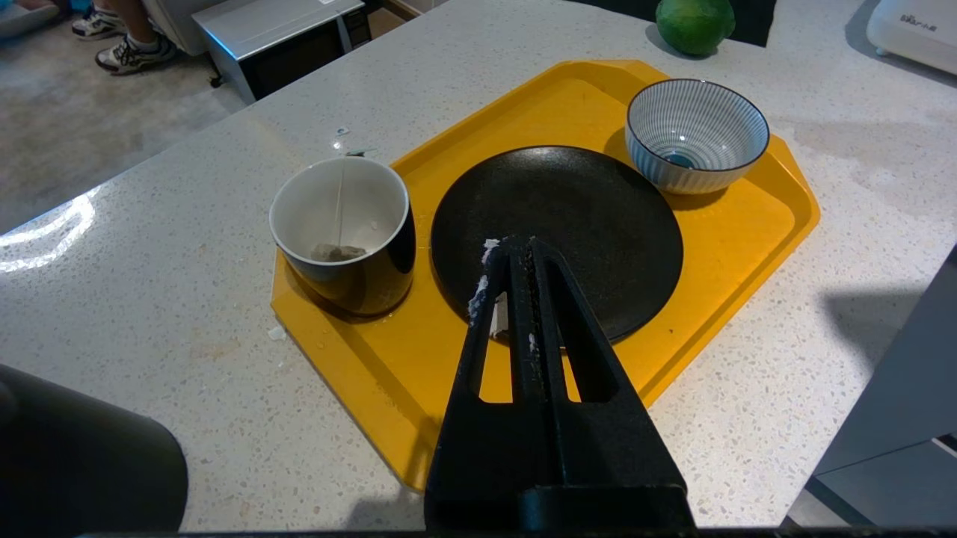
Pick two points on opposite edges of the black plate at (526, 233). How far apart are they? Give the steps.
Real size ≈ 20.5 cm
Endpoints: (432, 218), (682, 259)
Apparent size = √((682 - 432)² + (259 - 218)²) = 253 px
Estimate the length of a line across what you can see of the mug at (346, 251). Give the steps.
Real size ≈ 10.8 cm
Endpoints: (331, 158), (356, 313)
Apparent size = √((356 - 331)² + (313 - 158)²) = 157 px
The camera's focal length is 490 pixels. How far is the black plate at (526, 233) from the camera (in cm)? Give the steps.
Distance from the camera = focal length · real size / apparent size = 490 · 20.5 / 253 = 39.7 cm
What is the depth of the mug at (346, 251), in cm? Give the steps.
Distance from the camera = focal length · real size / apparent size = 490 · 10.8 / 157 = 33.7 cm
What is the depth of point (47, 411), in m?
0.231
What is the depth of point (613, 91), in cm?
51.5
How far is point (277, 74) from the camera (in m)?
1.646
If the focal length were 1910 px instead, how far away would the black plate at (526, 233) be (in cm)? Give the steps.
Distance from the camera = focal length · real size / apparent size = 1910 · 20.5 / 253 = 154.8 cm
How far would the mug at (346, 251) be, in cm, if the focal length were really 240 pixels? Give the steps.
Distance from the camera = focal length · real size / apparent size = 240 · 10.8 / 157 = 16.5 cm
